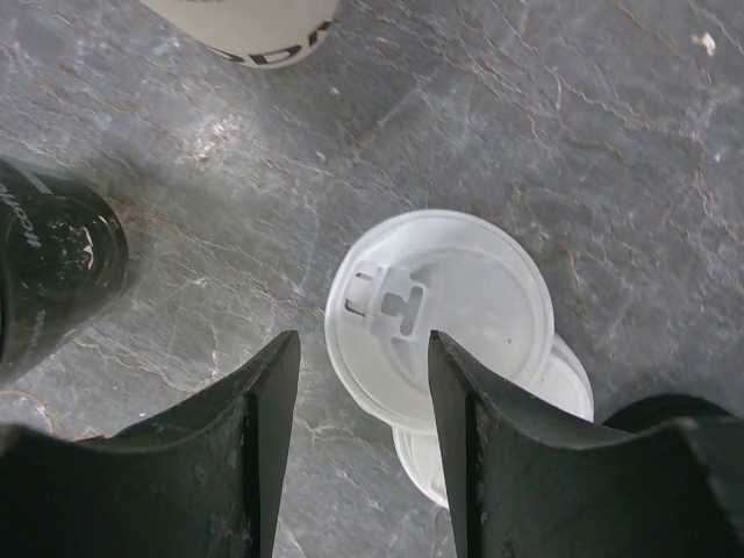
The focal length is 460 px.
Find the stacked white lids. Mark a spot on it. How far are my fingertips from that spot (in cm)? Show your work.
Where the fingertips would meet: pixel (364, 343), depth ≈ 14.9 cm
Stacked white lids: pixel (436, 308), depth ≈ 17.5 cm
Forward = object depth − fingertip depth = 17.5 − 14.9 = 2.6 cm
Right of the fingertips ≈ 2.7 cm
Down from the fingertips ≈ -1.0 cm
Distance = √(forward² + right² + down²) = √(2.6² + 2.7² + (-1.0)²) = 3.9 cm
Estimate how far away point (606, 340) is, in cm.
20.6
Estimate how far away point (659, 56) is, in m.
0.187
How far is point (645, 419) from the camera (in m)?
0.200
